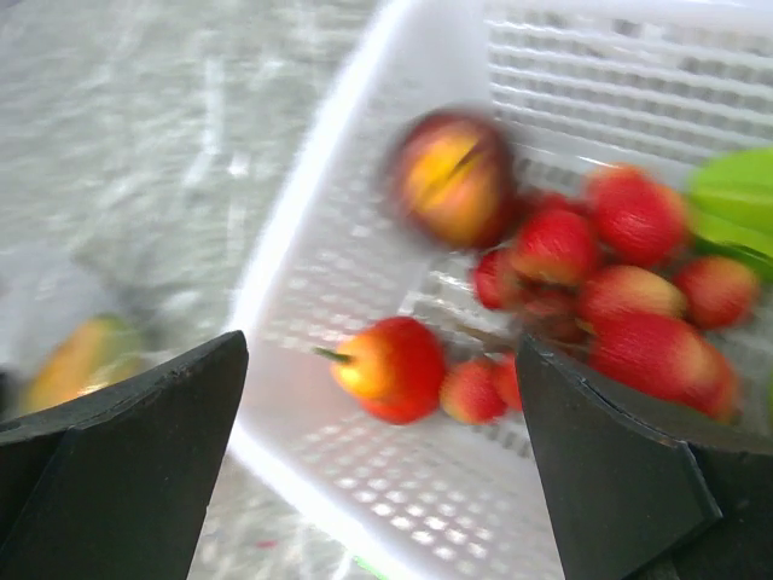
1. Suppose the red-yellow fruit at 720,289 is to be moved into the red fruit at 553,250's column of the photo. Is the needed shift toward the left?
yes
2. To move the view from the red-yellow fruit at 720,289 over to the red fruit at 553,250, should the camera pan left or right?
left
